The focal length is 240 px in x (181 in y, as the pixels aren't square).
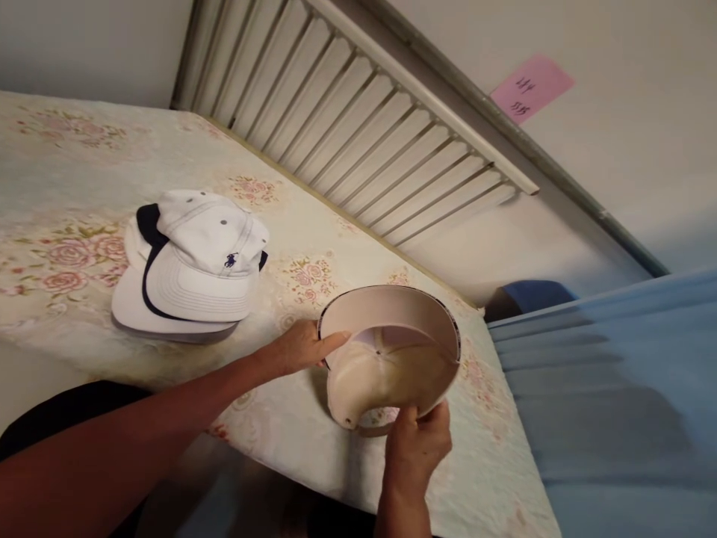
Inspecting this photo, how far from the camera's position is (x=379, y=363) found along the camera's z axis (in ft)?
1.428

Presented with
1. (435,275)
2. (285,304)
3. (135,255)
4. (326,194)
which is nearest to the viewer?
(135,255)

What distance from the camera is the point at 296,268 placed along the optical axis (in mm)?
543

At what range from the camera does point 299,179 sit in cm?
92.7

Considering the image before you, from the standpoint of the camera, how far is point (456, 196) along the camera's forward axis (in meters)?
0.897

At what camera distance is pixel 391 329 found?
412 mm

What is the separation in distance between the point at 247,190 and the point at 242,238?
0.423 meters

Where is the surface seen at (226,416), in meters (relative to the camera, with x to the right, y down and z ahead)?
(-0.164, 0.245, 0.277)

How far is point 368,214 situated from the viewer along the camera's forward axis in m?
0.988

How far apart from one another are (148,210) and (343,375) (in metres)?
0.454

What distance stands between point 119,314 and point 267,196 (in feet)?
1.808

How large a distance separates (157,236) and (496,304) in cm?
133.0

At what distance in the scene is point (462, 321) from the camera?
3.184ft

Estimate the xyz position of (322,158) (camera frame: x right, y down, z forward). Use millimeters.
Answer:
(-135, -539, 875)

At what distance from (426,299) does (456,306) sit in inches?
33.18

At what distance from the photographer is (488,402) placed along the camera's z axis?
703 mm

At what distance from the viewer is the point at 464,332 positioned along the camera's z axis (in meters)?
0.915

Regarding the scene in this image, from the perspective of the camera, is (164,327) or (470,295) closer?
(164,327)

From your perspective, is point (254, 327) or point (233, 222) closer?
point (233, 222)

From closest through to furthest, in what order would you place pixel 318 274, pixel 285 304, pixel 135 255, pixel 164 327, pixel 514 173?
1. pixel 164 327
2. pixel 135 255
3. pixel 285 304
4. pixel 318 274
5. pixel 514 173

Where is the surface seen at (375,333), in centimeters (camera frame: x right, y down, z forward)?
(2.5, 14.6, 41.9)

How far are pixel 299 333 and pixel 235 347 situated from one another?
140 millimetres

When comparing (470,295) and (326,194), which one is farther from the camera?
(470,295)
